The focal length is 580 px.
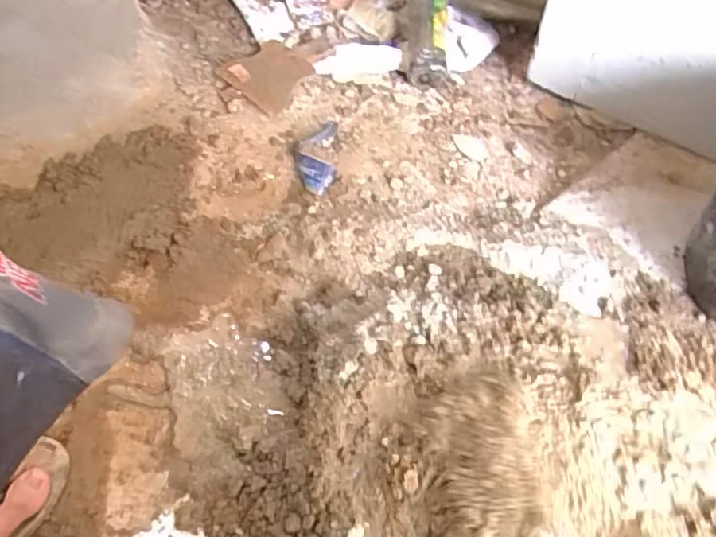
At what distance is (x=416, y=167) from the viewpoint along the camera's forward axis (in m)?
0.80

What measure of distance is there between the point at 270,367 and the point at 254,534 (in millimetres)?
174

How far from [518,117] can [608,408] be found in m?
0.45

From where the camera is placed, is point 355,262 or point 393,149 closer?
point 355,262

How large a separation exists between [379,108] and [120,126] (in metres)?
0.37

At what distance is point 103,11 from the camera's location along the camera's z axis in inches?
28.53

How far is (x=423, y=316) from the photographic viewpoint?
0.64m

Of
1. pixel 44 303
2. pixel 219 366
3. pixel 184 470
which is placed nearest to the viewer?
pixel 44 303

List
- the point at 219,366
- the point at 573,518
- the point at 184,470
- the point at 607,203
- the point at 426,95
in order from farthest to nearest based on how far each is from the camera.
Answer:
the point at 426,95 → the point at 607,203 → the point at 219,366 → the point at 184,470 → the point at 573,518

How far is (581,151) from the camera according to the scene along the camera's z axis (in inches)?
31.16

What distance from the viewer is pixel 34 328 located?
1.020 ft

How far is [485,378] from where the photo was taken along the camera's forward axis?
1.940 feet

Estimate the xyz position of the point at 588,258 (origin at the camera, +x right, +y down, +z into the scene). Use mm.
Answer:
(267, -12, 667)

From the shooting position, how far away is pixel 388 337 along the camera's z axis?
0.61 metres

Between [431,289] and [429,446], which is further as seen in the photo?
[431,289]

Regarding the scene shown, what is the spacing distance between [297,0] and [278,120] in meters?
0.26

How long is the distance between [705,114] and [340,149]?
47.1 centimetres

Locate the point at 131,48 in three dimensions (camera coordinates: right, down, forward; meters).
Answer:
(-0.303, -0.295, 0.795)

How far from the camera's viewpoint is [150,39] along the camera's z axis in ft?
2.92

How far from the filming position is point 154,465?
616 millimetres

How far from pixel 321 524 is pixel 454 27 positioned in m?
0.75

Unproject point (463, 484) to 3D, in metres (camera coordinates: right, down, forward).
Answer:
(0.092, 0.188, 0.502)

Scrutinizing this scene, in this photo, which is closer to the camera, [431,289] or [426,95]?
[431,289]
